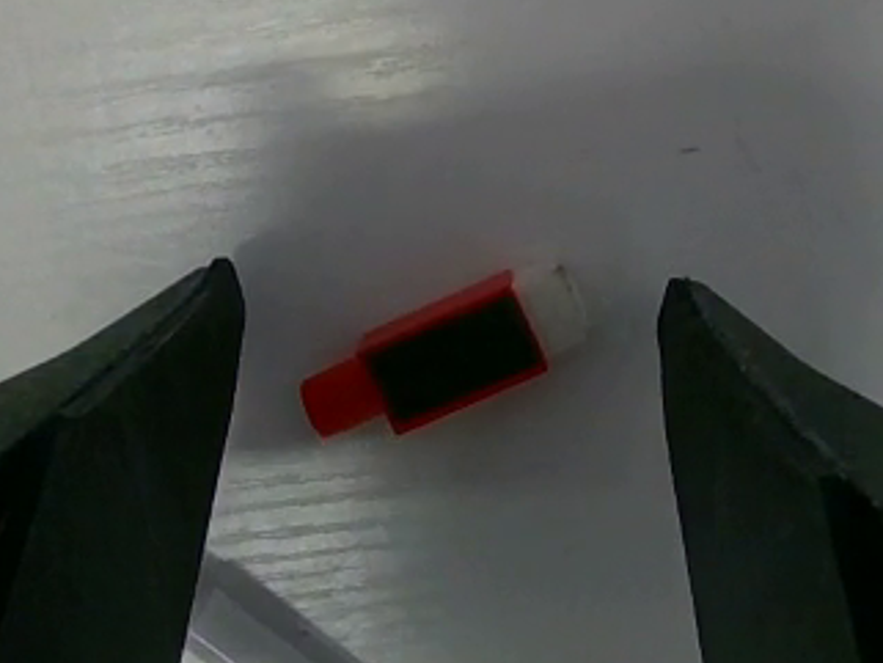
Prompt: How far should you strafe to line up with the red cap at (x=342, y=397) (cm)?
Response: Close to 1.5 cm left.

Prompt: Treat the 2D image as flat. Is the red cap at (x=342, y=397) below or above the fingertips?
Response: In the 2D image, the red cap at (x=342, y=397) is below the fingertips.

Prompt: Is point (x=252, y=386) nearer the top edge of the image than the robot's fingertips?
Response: No.

